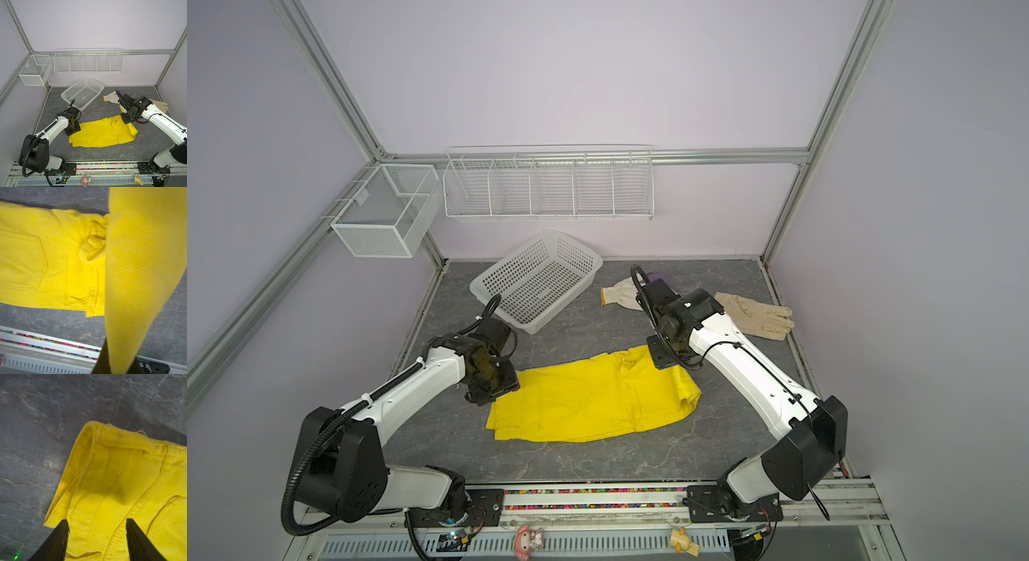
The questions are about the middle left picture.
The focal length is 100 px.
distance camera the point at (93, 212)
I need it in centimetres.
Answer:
That's 23.9 centimetres.
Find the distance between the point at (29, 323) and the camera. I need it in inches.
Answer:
Roughly 12.8 inches.
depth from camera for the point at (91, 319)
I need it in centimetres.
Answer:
Somewhere near 30.3 centimetres.
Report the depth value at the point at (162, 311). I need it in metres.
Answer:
Approximately 0.271 metres.
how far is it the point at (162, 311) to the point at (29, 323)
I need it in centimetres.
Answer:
Just about 36.8 centimetres.
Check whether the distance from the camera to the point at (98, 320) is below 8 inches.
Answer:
no
